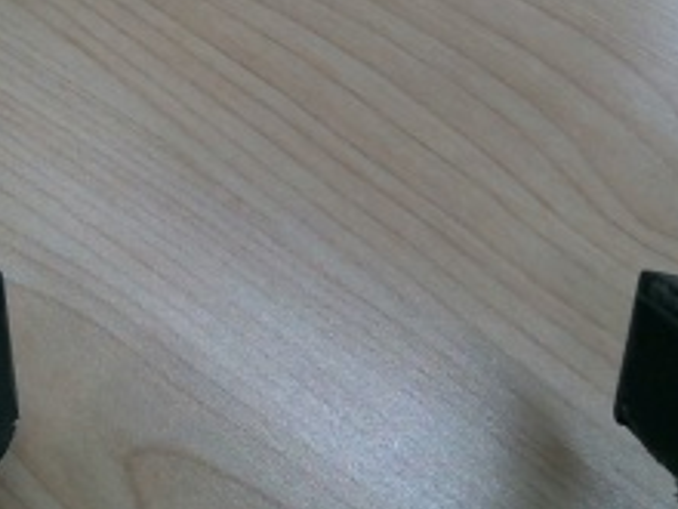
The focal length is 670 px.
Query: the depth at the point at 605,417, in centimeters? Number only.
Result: 11.8
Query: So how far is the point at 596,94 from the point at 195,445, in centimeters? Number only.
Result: 11.2
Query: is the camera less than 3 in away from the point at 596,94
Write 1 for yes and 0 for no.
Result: 0
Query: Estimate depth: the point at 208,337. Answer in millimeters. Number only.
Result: 116
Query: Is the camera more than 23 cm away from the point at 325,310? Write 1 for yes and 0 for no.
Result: 0
